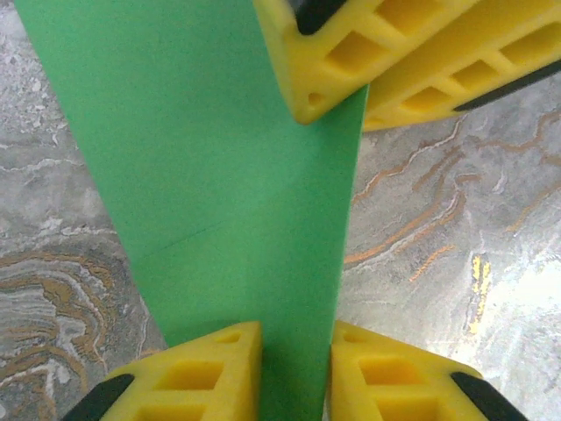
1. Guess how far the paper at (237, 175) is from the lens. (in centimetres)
10.4
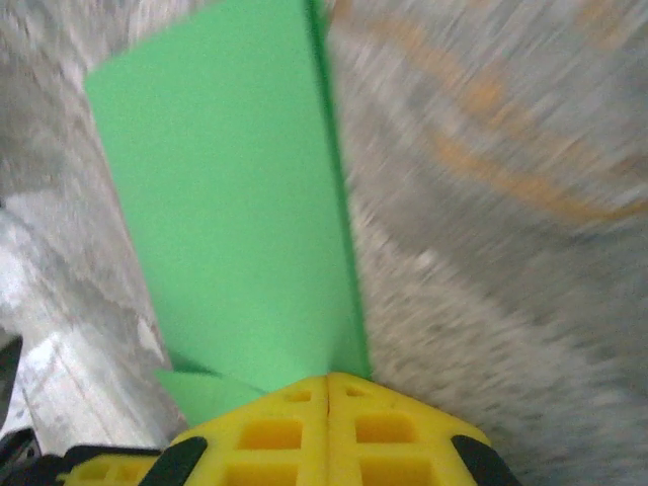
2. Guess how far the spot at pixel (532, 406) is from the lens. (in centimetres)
6.3
